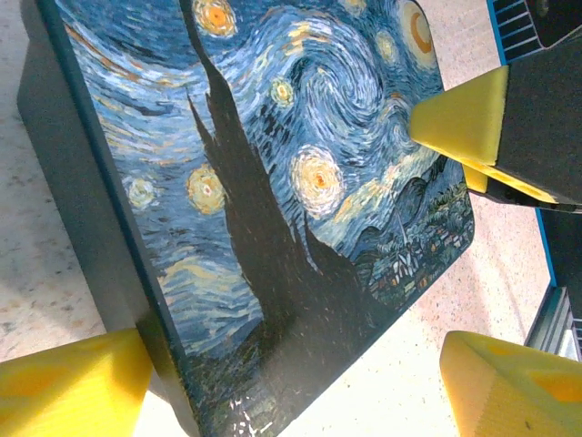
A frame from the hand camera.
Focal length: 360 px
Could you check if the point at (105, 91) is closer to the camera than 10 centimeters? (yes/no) yes
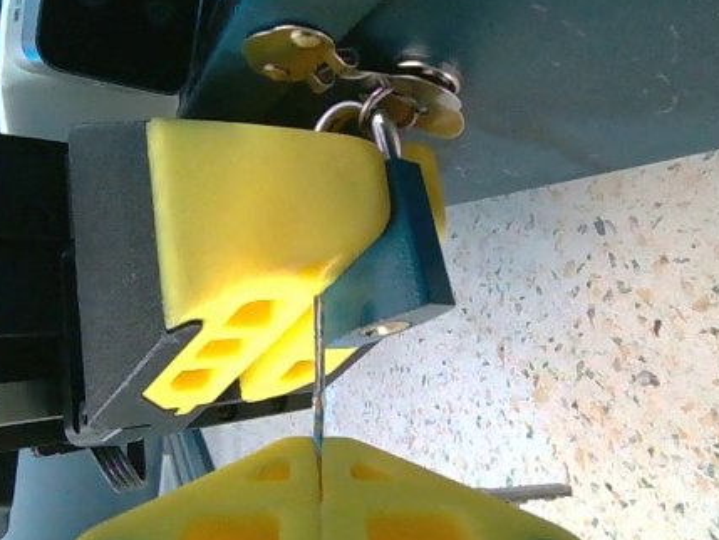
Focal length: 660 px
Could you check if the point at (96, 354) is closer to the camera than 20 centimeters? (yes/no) yes
